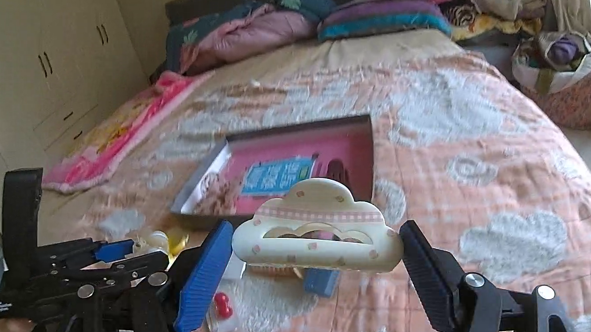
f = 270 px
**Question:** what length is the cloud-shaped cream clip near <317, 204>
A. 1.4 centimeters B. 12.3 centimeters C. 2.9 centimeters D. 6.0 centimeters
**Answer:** D. 6.0 centimeters

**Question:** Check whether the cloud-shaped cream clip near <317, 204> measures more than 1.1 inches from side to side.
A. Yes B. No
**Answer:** A. Yes

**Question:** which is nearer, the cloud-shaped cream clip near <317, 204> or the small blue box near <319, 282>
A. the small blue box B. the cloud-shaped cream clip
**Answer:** B. the cloud-shaped cream clip

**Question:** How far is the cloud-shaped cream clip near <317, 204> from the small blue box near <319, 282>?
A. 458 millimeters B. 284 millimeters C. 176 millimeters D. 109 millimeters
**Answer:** C. 176 millimeters

